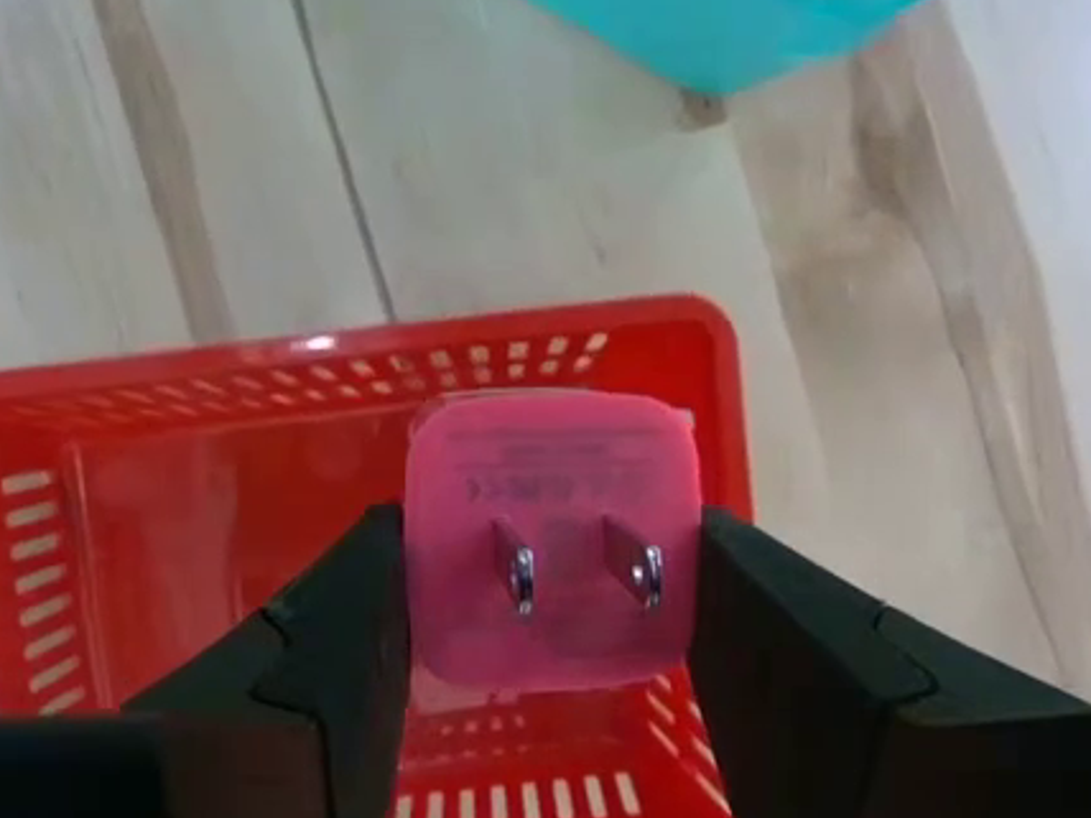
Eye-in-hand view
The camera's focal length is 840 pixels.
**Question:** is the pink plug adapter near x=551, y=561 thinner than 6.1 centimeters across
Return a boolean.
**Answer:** true

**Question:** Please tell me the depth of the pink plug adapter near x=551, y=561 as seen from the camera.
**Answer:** approximately 9.5 centimeters

